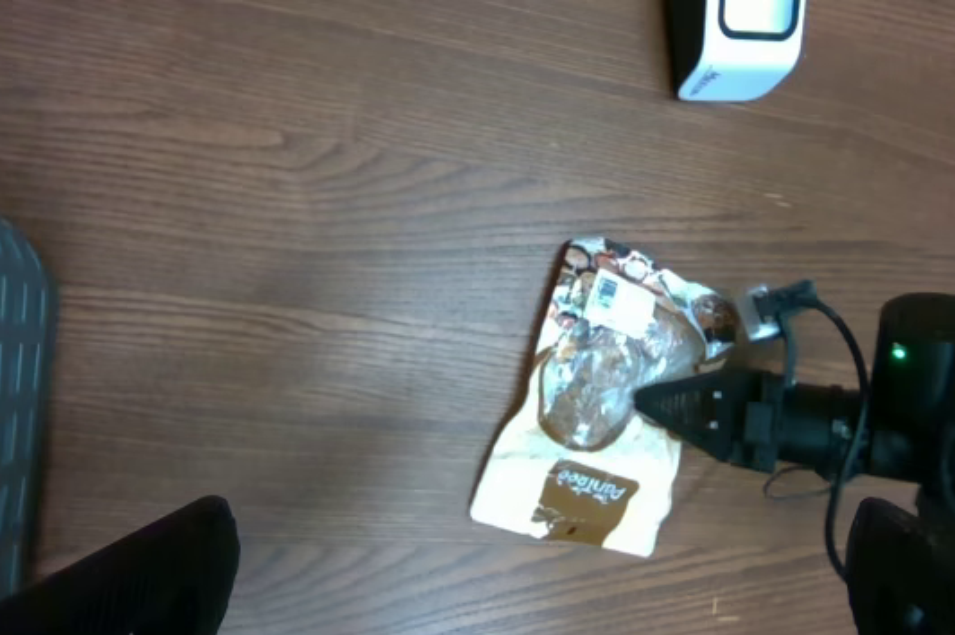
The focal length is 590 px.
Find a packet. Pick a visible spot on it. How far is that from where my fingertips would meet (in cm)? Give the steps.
Where the fingertips would meet: at (528, 530), depth ≈ 9.5 cm
Packet: at (575, 485), depth ≈ 45.4 cm
Ahead = object depth - fingertip depth = 45.4 - 9.5 = 35.9 cm
Right of the fingertips ≈ 3.3 cm
Down from the fingertips ≈ 9.2 cm
Total distance = sqrt(ahead^2 + right^2 + down^2) = sqrt(35.9^2 + 3.3^2 + 9.2^2) = 37.2 cm
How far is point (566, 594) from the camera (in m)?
0.447
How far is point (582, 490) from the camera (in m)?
0.455
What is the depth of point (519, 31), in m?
0.465
